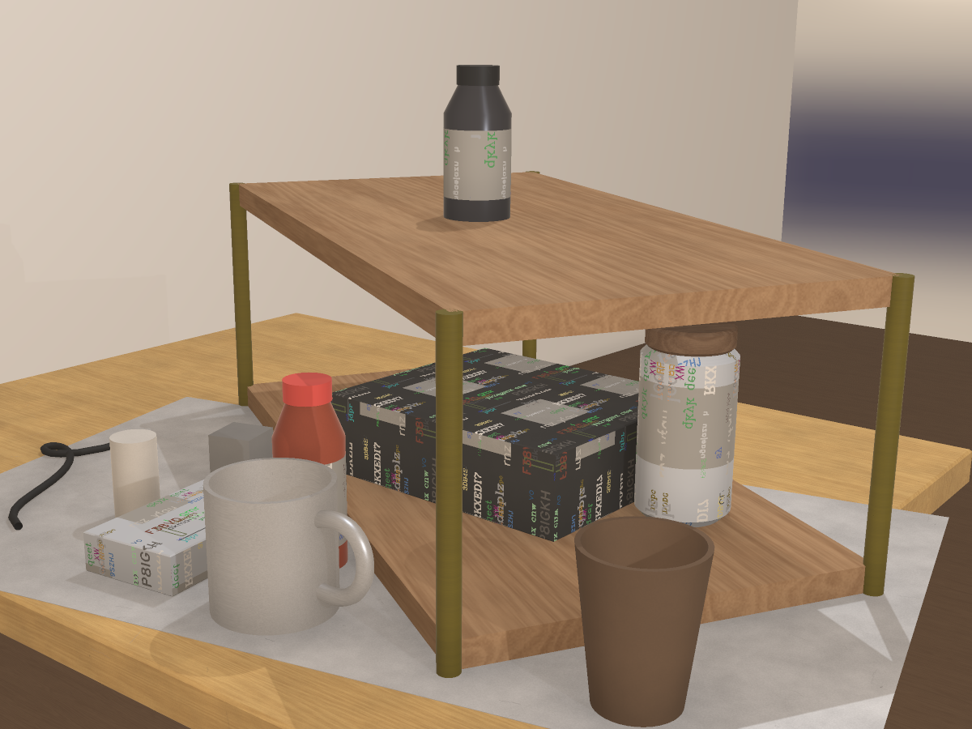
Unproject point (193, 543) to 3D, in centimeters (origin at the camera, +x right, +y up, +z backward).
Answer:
(-17.5, -10.7, -77.0)

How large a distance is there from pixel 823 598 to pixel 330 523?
295 millimetres

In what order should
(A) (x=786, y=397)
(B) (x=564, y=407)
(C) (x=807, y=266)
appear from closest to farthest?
(C) (x=807, y=266)
(B) (x=564, y=407)
(A) (x=786, y=397)

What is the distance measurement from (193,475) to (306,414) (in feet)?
0.731

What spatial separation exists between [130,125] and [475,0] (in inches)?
50.69

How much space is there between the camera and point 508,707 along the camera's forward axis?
2.105ft

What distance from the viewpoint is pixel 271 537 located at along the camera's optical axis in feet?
2.291

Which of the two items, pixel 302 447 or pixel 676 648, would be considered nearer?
pixel 676 648

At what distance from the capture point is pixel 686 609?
606 millimetres

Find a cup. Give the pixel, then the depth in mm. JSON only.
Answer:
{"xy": [641, 614], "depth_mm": 601}

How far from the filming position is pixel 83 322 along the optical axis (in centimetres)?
316.1

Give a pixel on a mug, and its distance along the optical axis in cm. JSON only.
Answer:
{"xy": [279, 546], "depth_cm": 70.0}

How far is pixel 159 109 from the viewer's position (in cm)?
321.0

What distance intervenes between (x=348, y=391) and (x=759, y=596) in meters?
0.324

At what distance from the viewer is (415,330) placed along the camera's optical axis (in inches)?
158.94

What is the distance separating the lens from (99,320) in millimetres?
3191

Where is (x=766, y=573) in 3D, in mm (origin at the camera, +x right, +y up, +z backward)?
(165, -123, -757)

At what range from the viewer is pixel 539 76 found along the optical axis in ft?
13.956

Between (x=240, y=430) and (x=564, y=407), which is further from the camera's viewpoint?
(x=240, y=430)
